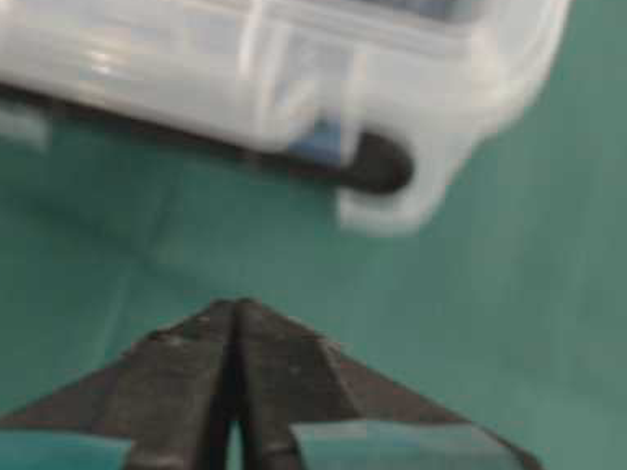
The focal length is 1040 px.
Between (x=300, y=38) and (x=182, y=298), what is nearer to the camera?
(x=300, y=38)

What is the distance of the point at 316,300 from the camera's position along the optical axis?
406 mm

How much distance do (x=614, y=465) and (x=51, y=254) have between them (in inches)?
8.97

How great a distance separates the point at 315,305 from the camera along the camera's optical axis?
40.5 centimetres

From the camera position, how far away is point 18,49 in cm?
26.3

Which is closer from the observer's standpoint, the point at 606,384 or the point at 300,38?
the point at 300,38

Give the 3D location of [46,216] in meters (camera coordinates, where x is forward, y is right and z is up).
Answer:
(0.408, -0.105, 0.007)

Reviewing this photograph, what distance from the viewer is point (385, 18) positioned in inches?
10.53

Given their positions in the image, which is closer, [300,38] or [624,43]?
[300,38]

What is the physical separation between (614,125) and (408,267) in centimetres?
9.8

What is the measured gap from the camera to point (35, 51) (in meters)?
0.26

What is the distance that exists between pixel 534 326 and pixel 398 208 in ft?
0.22

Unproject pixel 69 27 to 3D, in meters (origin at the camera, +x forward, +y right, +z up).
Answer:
(0.259, -0.060, 0.052)

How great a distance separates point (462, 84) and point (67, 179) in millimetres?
198

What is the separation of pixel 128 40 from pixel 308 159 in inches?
3.01

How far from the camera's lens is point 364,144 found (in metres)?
0.31

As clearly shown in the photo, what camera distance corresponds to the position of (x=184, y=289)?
1.327 ft

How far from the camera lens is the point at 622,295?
0.41 m

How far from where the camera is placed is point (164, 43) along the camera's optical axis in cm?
25.9

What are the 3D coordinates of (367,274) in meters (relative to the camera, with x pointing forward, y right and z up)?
(0.409, 0.021, -0.015)

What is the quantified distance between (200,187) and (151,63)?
0.16 m
